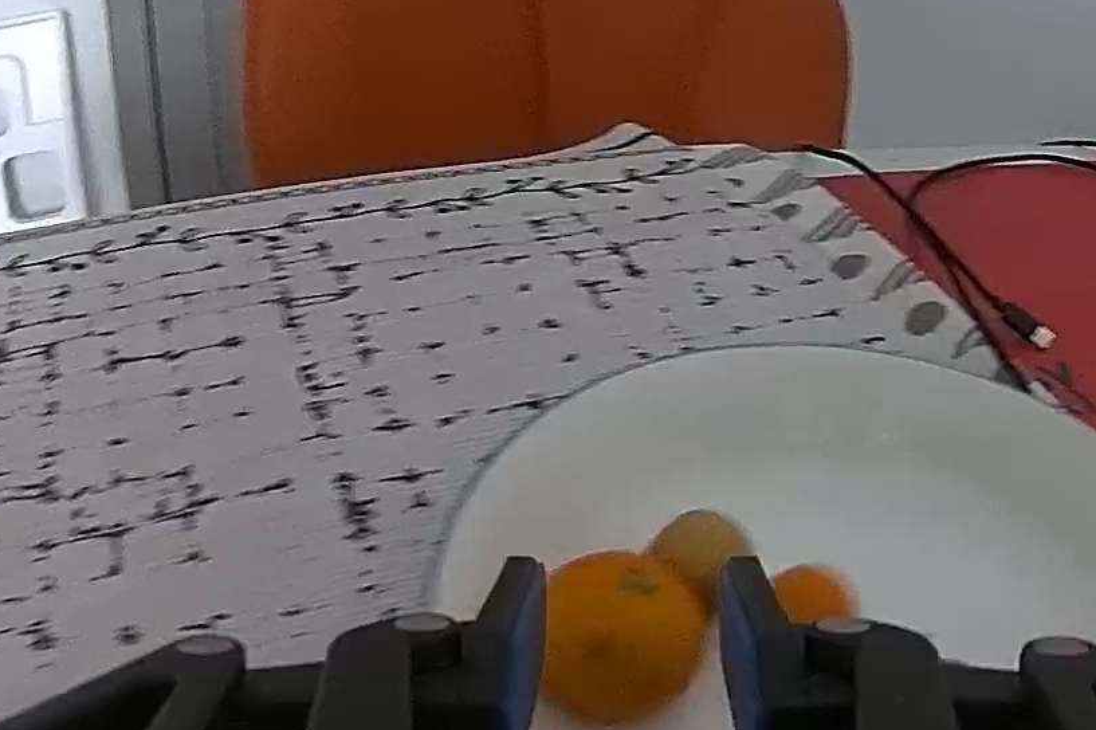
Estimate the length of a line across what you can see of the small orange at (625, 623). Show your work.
Physical size: about 3.7 cm
Opposite edges: (620, 720), (630, 553)
Size in the image = sqrt((630 - 620)^2 + (720 - 553)^2) = 167 px
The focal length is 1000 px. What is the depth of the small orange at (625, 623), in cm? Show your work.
Distance = focal length * physical size / size in the image = 1000 * 3.7 / 167 = 22.2 cm
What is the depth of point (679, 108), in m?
0.770
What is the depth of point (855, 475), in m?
0.282
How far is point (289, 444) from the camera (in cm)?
28.6
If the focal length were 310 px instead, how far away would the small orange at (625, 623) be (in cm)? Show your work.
Distance = focal length * physical size / size in the image = 310 * 3.7 / 167 = 6.9 cm
